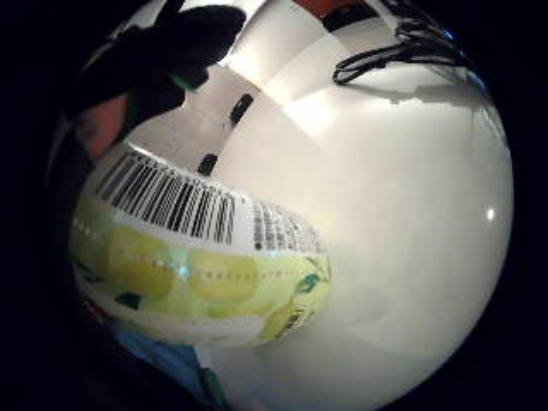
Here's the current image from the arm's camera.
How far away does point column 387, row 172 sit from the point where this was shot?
Somewhere near 47 mm.
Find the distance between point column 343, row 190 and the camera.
That's 63 mm.
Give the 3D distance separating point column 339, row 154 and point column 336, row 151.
Best guess: 4 mm.
